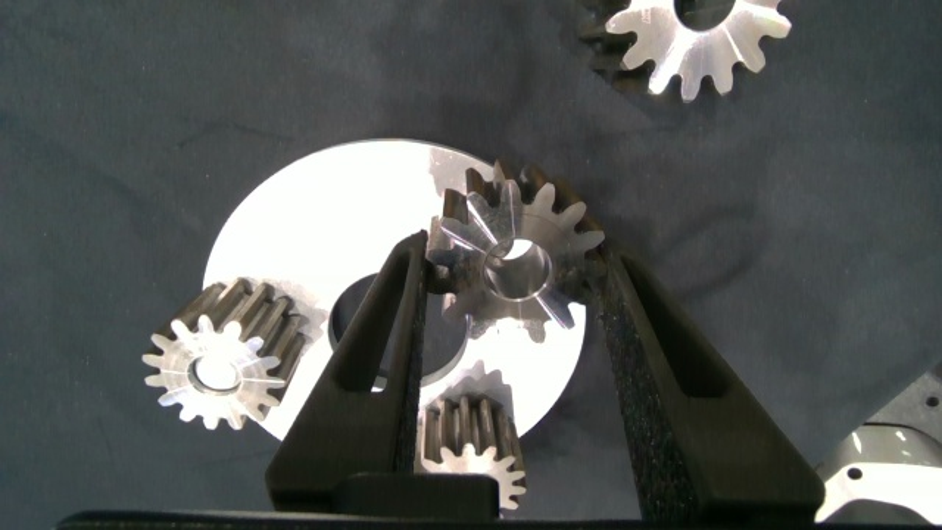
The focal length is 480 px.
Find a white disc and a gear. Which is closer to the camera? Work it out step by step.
White disc: pixel (312, 233), depth ≈ 16.0 cm
Gear: pixel (502, 277), depth ≈ 11.4 cm
Compare the depths: 11.4 < 16.0
Answer: gear
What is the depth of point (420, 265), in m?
0.108
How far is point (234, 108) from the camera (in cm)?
14.9
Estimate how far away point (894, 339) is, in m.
0.201
